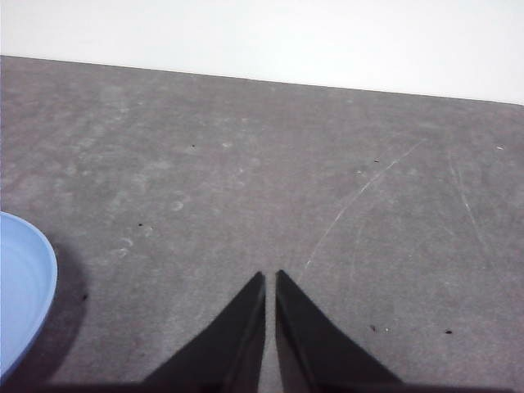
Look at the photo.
### Looking down the gripper's axis, how far ahead of the tips is the blue plate at pixel (28, 259) (cm)?
12.3

### Where's the blue plate at pixel (28, 259) relative to the claw, left or right?
left

